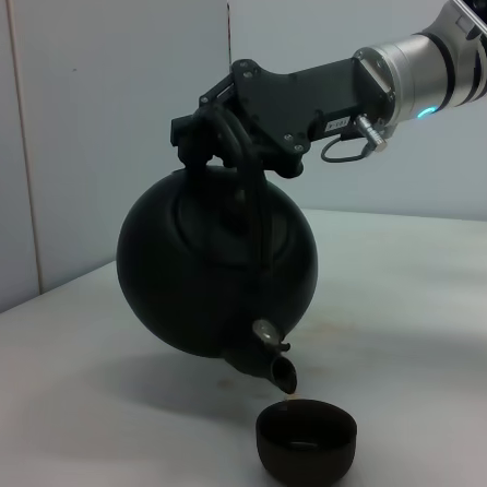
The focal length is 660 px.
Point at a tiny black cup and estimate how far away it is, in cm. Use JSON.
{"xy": [306, 437], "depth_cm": 36.6}
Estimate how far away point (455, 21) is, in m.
0.408
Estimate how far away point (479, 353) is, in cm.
47.5
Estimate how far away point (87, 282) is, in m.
0.678
